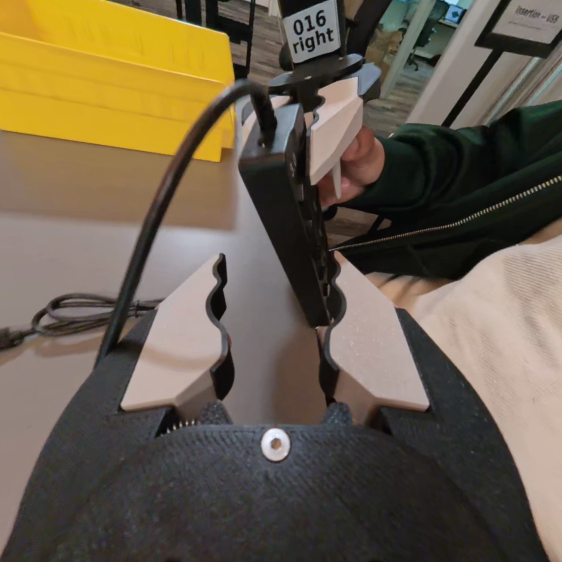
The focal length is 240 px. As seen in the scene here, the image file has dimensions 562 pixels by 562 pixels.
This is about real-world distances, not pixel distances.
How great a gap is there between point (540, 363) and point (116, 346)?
0.846ft

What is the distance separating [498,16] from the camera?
1.674ft

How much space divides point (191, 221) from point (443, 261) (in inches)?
11.70

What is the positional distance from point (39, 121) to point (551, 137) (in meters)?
0.58

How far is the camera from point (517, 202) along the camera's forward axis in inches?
9.13

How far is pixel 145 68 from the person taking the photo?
250 millimetres

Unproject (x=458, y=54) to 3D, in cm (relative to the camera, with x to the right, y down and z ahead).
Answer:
(153.0, -196.2, 208.0)

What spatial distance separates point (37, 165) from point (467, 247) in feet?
1.63

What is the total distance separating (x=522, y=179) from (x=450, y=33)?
21.689 feet

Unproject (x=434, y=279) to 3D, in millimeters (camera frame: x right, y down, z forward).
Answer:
(188, -2, 297)

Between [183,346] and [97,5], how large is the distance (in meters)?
0.54

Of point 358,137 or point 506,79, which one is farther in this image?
point 506,79

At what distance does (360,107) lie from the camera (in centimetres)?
13.2

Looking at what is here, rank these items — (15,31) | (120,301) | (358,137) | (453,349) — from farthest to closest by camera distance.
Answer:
1. (15,31)
2. (453,349)
3. (358,137)
4. (120,301)

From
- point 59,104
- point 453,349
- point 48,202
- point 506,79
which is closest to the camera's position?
point 453,349

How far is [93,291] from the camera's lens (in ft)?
0.68

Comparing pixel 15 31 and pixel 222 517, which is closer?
pixel 222 517

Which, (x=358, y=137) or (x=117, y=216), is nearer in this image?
(x=358, y=137)

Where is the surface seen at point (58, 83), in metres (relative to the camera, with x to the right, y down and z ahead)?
(-0.238, -0.211, 0.256)

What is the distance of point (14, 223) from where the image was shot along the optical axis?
228 mm

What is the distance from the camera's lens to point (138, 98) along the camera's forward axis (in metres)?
0.27

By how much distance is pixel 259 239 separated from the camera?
11.24 inches

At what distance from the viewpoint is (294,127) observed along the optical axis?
0.334 ft
